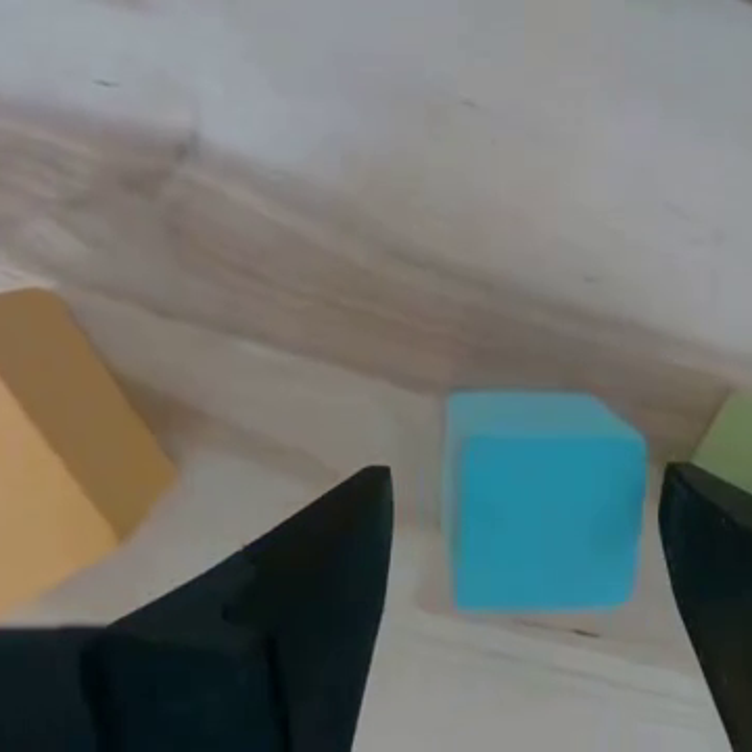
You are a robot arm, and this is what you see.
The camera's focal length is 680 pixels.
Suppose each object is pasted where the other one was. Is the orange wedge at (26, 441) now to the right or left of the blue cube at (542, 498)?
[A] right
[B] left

[A]

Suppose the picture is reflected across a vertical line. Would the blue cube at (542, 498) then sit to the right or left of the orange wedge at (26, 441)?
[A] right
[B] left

[B]

